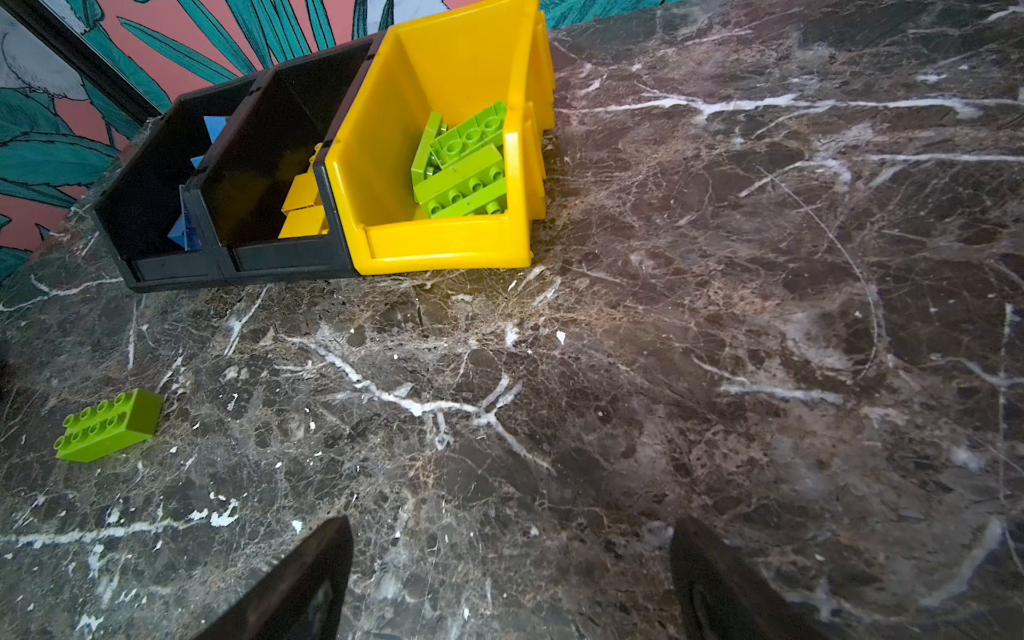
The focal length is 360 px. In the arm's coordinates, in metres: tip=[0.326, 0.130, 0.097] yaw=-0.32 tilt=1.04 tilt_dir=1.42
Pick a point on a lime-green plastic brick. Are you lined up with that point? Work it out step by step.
Lime-green plastic brick: at (115, 423)
Spot straight below the gripper: (557, 548)
Error right in the image ≈ -0.309 m
Error up in the image ≈ 0.079 m
Image right, in the arm's axes = (cos(yaw), sin(yaw)) = (cos(-0.32), sin(-0.32)) = (0.949, -0.315)
Image up, in the arm's axes = (-sin(yaw), cos(yaw)) = (0.315, 0.949)
Move = error right · image right + error up · image up = -0.309 · (0.949, -0.315) + 0.079 · (0.315, 0.949) = (-0.268, 0.172) m
Target = tip + move = (0.326, 0.130) + (-0.268, 0.172) = (0.058, 0.302) m
Length of the move = √((-0.268)² + 0.172²) = 0.318 m
Lined up (within 0.02 m)? 0.318 ≥ 0.02, so no
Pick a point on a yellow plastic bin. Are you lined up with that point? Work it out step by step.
Yellow plastic bin: at (456, 61)
Spot straight below the gripper: (557, 548)
Error right in the image ≈ -0.042 m
Error up in the image ≈ 0.308 m
Image right, in the arm's axes = (cos(yaw), sin(yaw)) = (cos(-0.32), sin(-0.32)) = (0.949, -0.315)
Image up, in the arm's axes = (-sin(yaw), cos(yaw)) = (0.315, 0.949)
Move = error right · image right + error up · image up = -0.042 · (0.949, -0.315) + 0.308 · (0.315, 0.949) = (0.057, 0.306) m
Target = tip + move = (0.326, 0.130) + (0.057, 0.306) = (0.383, 0.436) m
Length of the move = √(0.057² + 0.306²) = 0.311 m
Lined up (within 0.02 m)? 0.311 ≥ 0.02, so no
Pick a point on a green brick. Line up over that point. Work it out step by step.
Green brick: at (474, 172)
Spot straight below the gripper: (557, 548)
Error right in the image ≈ -0.032 m
Error up in the image ≈ 0.208 m
Image right, in the arm's axes = (cos(yaw), sin(yaw)) = (cos(-0.32), sin(-0.32)) = (0.949, -0.315)
Image up, in the arm's axes = (-sin(yaw), cos(yaw)) = (0.315, 0.949)
Move = error right · image right + error up · image up = -0.032 · (0.949, -0.315) + 0.208 · (0.315, 0.949) = (0.035, 0.207) m
Target = tip + move = (0.326, 0.130) + (0.035, 0.207) = (0.361, 0.337) m
Length of the move = √(0.035² + 0.207²) = 0.210 m
Already lined up (within 0.02 m)? 0.210 ≥ 0.02, so no
